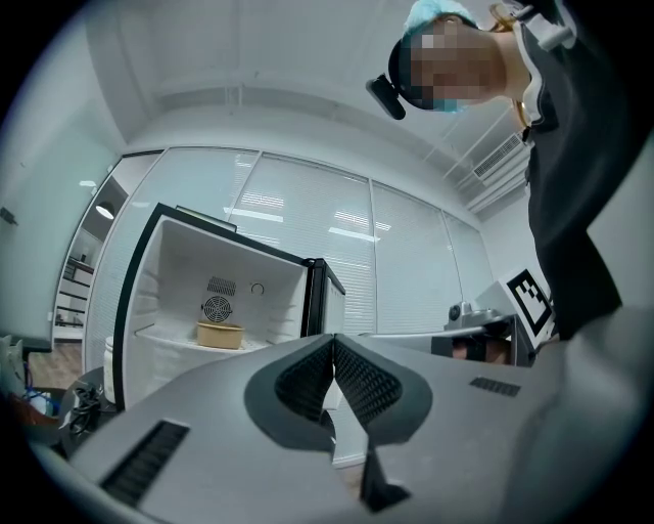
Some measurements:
- farther from camera (the spot at 251,231 vs the spot at 296,164): the spot at 296,164
- the spot at 255,204 observed depth: 1019 mm
- which farther the spot at 380,360 vs the spot at 453,248: the spot at 453,248
- closer to camera (the spot at 285,350 vs the spot at 302,211): the spot at 285,350
- Distance (the spot at 302,211, the spot at 255,204): 349 mm
- estimated 3D distance, the spot at 285,350 to the spot at 251,231: 1013 mm
